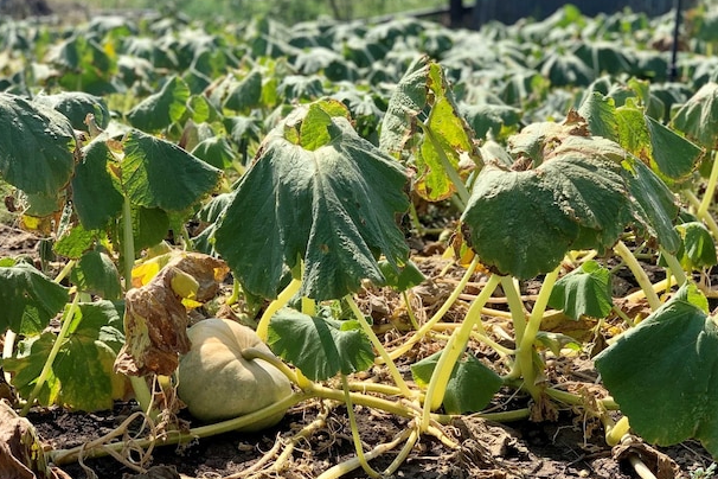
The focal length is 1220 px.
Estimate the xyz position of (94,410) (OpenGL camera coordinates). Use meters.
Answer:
(-0.67, -0.43, -3.12)

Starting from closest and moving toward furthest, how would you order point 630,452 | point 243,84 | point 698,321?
1. point 698,321
2. point 630,452
3. point 243,84

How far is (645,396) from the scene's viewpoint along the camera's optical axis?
243cm

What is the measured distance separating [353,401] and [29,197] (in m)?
0.96

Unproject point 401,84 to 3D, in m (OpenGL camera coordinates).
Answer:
(0.11, 0.39, -3.07)

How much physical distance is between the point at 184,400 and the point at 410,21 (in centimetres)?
672

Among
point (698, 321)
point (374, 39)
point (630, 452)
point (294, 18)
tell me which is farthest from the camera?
point (294, 18)

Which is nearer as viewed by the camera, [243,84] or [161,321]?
[161,321]

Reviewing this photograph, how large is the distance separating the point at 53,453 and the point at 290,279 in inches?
31.1

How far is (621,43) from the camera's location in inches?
331

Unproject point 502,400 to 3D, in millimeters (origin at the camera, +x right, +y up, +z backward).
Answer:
(392, -437, -3320)

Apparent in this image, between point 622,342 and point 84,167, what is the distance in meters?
1.34

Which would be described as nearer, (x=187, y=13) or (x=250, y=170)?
(x=250, y=170)

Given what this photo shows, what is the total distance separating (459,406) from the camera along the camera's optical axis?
3063 mm

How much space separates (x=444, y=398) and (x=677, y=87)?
9.87 feet

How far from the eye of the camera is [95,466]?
300cm

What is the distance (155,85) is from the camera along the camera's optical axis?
6544 mm

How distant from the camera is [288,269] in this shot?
2556 millimetres

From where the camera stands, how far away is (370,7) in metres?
16.1

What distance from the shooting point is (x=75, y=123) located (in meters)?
3.36

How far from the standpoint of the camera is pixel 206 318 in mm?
3685

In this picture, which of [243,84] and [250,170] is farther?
[243,84]

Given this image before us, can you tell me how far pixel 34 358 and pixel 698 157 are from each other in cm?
188
